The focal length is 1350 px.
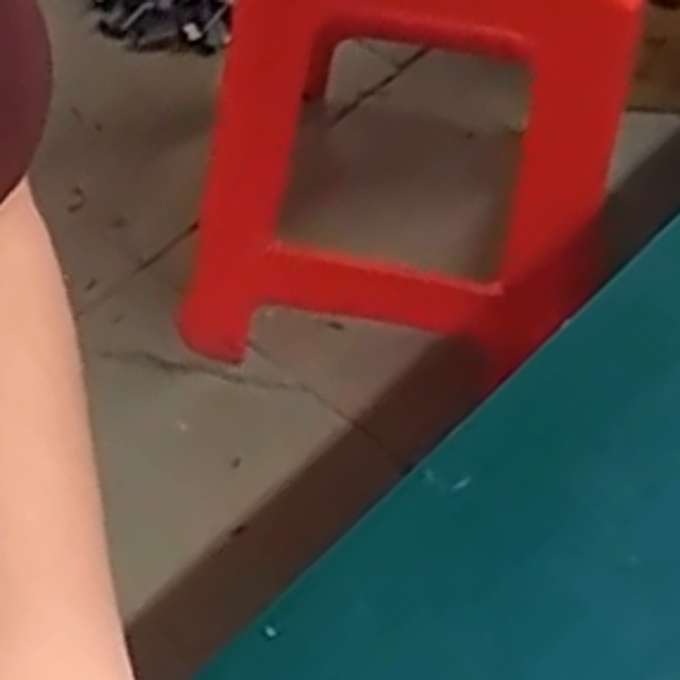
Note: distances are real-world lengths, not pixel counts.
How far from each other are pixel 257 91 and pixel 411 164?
1.169 ft

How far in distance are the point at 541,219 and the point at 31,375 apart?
74.3cm

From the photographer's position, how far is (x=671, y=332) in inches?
15.43

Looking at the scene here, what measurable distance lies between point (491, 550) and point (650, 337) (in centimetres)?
8.8

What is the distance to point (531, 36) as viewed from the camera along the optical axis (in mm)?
921

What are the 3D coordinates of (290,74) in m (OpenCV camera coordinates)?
(-0.038, -0.196, 1.016)

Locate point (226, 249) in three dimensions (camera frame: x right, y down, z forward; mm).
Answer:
(-97, -77, 1153)

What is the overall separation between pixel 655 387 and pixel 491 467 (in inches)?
2.19

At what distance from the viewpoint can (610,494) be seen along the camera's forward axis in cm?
35.4

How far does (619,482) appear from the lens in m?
0.355

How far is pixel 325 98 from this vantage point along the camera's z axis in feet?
4.626

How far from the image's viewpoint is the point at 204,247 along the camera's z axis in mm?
1174

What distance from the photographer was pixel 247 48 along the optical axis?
102.1 centimetres

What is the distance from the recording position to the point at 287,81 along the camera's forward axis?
40.40 inches

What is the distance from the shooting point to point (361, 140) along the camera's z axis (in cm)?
140.1

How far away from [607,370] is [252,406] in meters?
0.811

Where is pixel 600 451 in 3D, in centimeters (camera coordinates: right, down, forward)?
(6.7, 2.9, 36.0)

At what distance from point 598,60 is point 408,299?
0.823 feet
